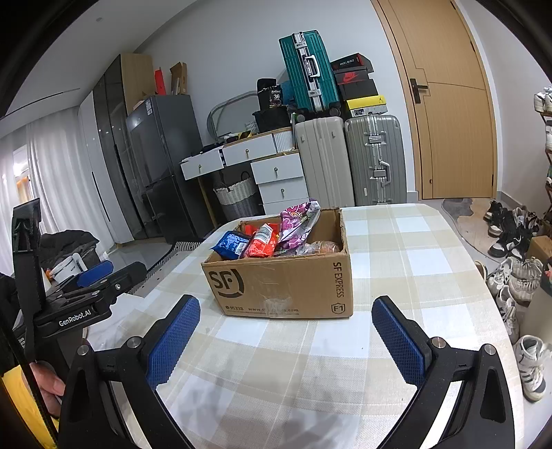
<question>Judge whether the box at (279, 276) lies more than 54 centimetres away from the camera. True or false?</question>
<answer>False.</answer>
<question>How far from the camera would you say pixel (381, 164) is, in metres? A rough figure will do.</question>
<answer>1.12</answer>
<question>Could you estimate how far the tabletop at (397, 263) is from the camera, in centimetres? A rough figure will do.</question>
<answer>35</answer>
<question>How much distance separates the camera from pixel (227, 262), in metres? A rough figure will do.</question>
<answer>0.27</answer>
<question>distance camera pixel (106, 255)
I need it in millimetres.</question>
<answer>2473</answer>
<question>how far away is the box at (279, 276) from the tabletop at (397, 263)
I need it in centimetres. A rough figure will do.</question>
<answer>23</answer>
